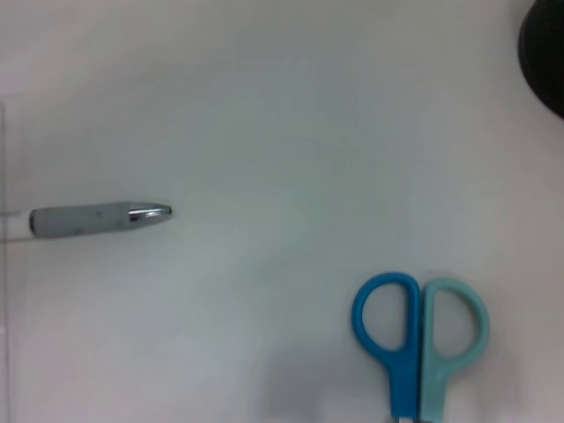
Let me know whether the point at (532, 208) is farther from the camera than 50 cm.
No.
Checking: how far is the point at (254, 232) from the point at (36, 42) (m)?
0.140 m.
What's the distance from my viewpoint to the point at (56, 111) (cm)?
24.4 cm.
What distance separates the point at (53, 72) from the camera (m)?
0.250 m.
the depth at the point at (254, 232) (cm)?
22.6 cm.
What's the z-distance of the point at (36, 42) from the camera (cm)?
25.4 cm.
